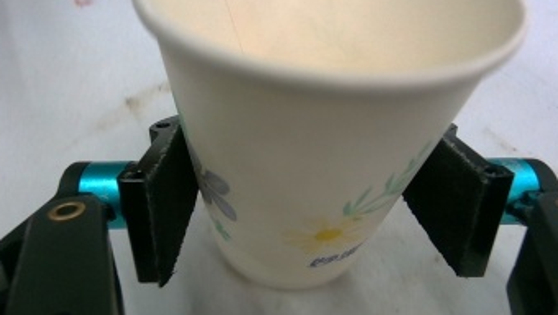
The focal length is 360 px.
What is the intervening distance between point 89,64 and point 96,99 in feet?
0.084

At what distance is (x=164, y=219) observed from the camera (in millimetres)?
77

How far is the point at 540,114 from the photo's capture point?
0.529 ft

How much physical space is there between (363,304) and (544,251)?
0.198 ft

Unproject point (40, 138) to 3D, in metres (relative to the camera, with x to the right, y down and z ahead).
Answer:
(-0.099, -0.008, 0.145)

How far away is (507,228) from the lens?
121 millimetres

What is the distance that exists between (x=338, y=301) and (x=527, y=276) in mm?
56

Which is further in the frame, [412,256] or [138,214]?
[412,256]

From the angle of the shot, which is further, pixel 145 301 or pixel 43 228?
pixel 145 301

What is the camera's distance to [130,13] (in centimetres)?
19.7

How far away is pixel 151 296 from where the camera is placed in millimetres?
110

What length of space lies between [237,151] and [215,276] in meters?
0.069

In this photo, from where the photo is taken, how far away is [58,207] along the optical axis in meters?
0.064

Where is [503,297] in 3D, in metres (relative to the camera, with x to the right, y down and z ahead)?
(0.071, 0.044, 0.113)

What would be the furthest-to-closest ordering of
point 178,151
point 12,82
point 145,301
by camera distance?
point 12,82
point 145,301
point 178,151

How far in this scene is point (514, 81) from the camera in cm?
17.3

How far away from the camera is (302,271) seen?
9.0 centimetres
